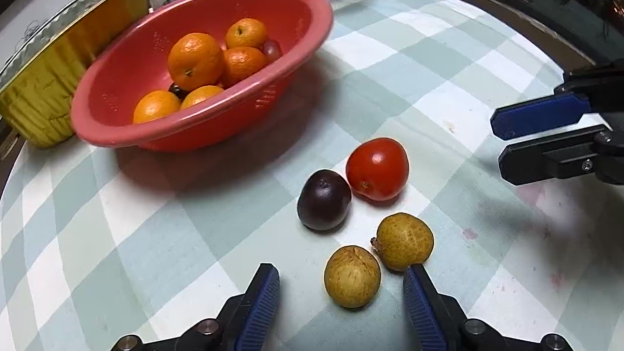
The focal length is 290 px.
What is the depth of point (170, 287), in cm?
12.8
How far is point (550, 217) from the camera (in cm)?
15.0
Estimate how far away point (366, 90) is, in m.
0.200
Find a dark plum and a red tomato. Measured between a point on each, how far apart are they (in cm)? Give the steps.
Dark plum: pixel (323, 199), depth ~ 13.1 cm
Red tomato: pixel (376, 168), depth ~ 13.6 cm
Difference in the image plane ~ 2.9 cm
Depth difference = 13.6 - 13.1 = 0.5 cm
Total distance = sqrt(difference in the image plane**2 + depth difference**2) = sqrt(2.9**2 + 0.5**2) = 2.9 cm
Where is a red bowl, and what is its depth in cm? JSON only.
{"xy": [131, 57], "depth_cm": 17.6}
